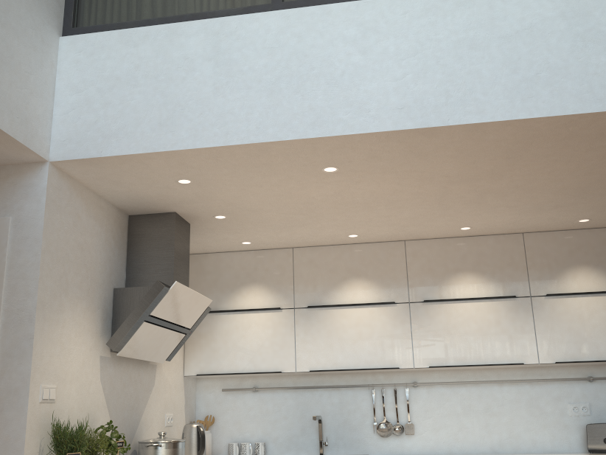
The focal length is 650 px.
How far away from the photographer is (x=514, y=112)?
115 inches

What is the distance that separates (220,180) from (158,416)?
183 centimetres

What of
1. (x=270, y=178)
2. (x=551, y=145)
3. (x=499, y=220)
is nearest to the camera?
(x=551, y=145)

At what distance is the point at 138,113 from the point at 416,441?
3180mm

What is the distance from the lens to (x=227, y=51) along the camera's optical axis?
3.23 m

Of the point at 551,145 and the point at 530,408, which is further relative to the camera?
the point at 530,408

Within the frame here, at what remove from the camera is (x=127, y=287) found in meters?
3.84

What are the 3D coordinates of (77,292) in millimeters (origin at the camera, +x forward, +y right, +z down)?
(3418, -1185, 340)

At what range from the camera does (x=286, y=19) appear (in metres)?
3.22

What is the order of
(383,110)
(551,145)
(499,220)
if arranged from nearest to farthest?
(383,110) → (551,145) → (499,220)

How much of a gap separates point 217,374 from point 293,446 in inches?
31.9

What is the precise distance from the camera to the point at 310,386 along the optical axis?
5.05m

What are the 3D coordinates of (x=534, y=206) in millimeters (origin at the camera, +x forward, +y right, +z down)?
(4204, 1485, -132)

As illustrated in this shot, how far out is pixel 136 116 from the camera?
3.21m

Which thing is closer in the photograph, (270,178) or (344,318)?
(270,178)

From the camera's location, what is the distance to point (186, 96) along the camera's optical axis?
3.20 meters

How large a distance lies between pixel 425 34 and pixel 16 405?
2.53 m

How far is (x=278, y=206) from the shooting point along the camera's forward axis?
4.04 meters

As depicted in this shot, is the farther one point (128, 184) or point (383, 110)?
point (128, 184)

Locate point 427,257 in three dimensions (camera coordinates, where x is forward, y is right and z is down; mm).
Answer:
(4895, 933, 226)

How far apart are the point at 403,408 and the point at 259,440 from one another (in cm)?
114

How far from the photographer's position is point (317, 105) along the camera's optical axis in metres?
3.07

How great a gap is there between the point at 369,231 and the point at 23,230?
2.40 metres
